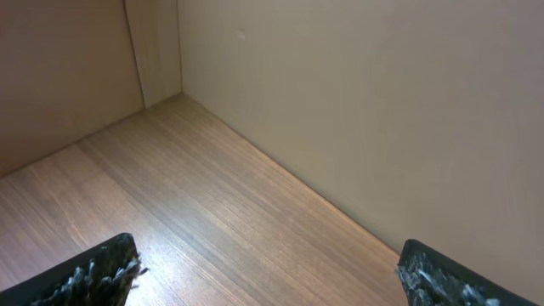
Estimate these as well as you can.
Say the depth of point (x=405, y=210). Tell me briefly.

It's 48.6 cm away.

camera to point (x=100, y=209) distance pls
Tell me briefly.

Roughly 49.6 cm from the viewpoint.

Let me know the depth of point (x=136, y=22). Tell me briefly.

Roughly 54.4 cm.

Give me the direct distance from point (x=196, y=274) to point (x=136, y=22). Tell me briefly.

Roughly 49.1 cm in a straight line.

